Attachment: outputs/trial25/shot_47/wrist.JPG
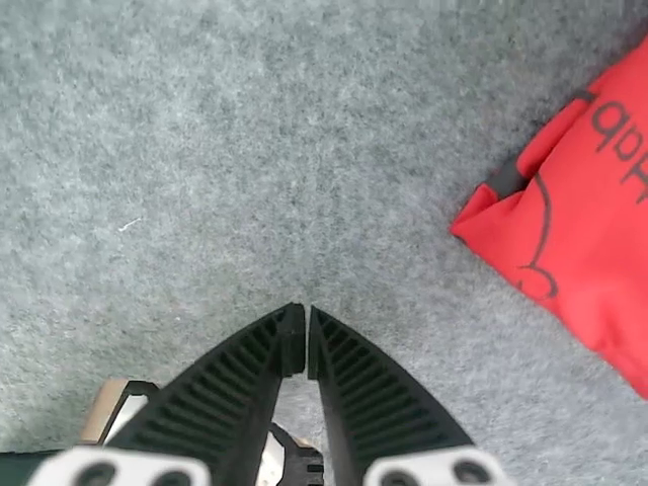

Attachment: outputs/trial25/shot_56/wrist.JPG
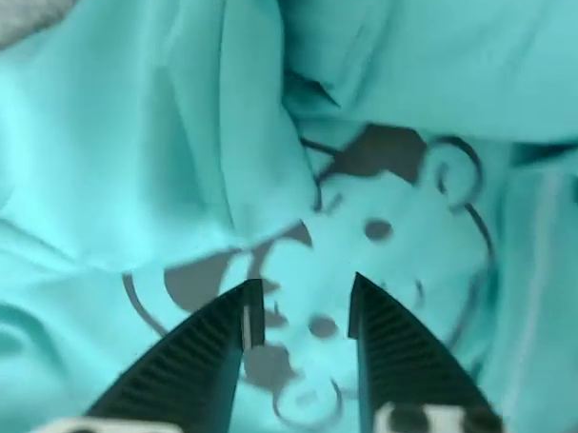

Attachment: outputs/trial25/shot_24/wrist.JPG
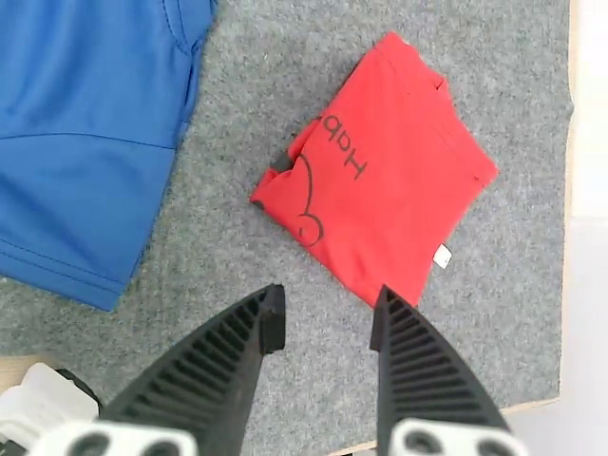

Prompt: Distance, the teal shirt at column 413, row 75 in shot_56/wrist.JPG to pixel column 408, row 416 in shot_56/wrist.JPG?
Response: 103 mm.

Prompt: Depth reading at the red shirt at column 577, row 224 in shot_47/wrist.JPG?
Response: 186 mm.

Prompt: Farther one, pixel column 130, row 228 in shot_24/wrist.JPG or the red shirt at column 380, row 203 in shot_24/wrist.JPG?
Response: The red shirt at column 380, row 203 in shot_24/wrist.JPG.

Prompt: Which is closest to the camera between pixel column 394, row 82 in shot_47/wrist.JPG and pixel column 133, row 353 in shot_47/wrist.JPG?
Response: Pixel column 394, row 82 in shot_47/wrist.JPG.

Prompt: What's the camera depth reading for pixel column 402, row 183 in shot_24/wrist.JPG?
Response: 312 mm.

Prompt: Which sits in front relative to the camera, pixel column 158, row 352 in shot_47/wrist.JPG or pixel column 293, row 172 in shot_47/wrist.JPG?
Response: Pixel column 293, row 172 in shot_47/wrist.JPG.

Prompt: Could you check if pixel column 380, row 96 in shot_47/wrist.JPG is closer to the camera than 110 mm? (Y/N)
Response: N.

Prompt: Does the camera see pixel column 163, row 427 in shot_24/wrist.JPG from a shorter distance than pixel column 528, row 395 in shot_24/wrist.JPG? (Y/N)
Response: Y.

